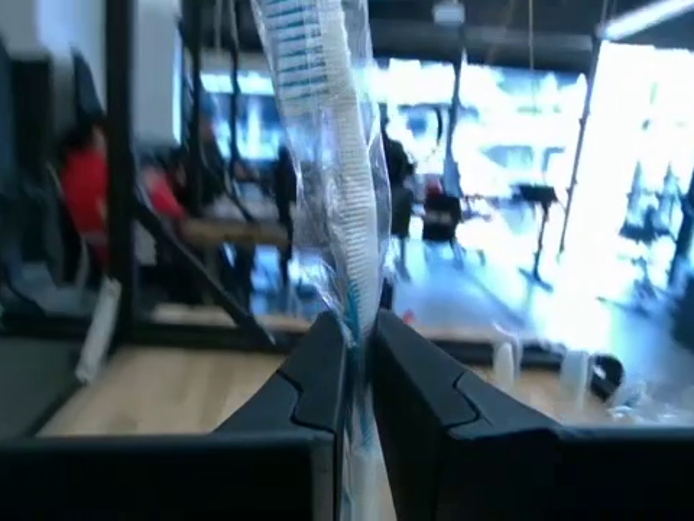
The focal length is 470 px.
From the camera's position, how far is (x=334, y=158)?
99 millimetres

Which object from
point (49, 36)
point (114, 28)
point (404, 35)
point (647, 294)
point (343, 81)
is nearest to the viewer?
point (343, 81)

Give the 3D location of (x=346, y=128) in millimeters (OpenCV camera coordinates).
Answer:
(0, -27, 97)

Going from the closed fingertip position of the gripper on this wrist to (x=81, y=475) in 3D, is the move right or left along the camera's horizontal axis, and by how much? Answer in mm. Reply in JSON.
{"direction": "left", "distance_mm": 23}

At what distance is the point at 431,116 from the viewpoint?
14.841 ft

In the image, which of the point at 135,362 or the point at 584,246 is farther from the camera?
the point at 584,246

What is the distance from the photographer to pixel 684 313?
3154 millimetres

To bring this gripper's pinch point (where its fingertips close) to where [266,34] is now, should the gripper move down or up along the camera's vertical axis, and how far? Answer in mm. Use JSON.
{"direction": "up", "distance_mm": 63}

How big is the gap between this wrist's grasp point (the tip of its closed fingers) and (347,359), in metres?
0.017

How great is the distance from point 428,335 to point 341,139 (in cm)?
75.5

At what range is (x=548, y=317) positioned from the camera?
133.73 inches

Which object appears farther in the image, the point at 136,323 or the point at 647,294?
the point at 647,294

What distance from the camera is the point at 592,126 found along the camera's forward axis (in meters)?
4.468

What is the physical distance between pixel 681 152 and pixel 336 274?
5.420 m

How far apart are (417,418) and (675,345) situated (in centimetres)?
370.5

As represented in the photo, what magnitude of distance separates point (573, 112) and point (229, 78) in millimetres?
3171

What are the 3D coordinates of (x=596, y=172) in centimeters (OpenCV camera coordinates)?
(235.7, -82.9, 455.9)

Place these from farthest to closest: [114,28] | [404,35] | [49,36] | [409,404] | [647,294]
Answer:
1. [404,35]
2. [647,294]
3. [49,36]
4. [114,28]
5. [409,404]

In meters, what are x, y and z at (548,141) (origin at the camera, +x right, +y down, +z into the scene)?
(1.903, -1.130, 4.534)

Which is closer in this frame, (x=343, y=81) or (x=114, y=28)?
(x=343, y=81)

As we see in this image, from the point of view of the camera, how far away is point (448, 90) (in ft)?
14.655

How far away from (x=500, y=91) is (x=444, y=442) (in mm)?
4894

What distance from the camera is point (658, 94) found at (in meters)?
4.380

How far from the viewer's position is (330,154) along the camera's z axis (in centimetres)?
9.8

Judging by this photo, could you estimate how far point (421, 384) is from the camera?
0.072m

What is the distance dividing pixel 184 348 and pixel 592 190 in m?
4.721

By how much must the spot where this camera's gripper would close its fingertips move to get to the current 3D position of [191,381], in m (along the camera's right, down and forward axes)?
(-0.218, 0.148, 0.525)
